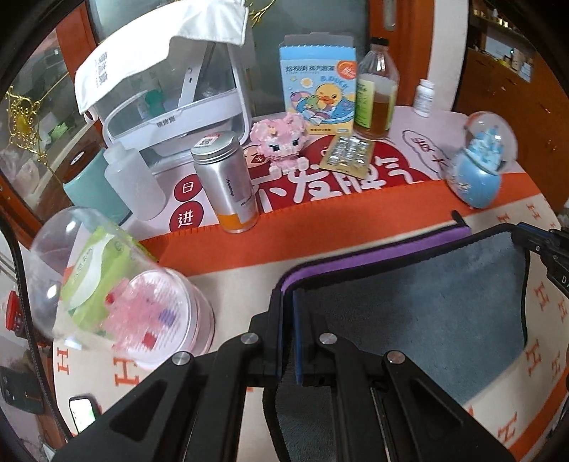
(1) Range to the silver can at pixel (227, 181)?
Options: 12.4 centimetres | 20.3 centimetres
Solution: 20.3 centimetres
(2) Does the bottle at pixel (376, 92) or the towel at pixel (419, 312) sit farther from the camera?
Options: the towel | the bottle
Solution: the bottle
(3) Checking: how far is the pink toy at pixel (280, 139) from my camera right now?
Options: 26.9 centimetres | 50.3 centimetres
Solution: 26.9 centimetres
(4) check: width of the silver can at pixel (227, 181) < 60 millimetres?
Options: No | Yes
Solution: Yes
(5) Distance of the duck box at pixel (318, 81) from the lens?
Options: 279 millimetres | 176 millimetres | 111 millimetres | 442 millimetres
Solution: 279 millimetres
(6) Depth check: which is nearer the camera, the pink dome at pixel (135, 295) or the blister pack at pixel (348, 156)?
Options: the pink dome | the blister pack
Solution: the pink dome
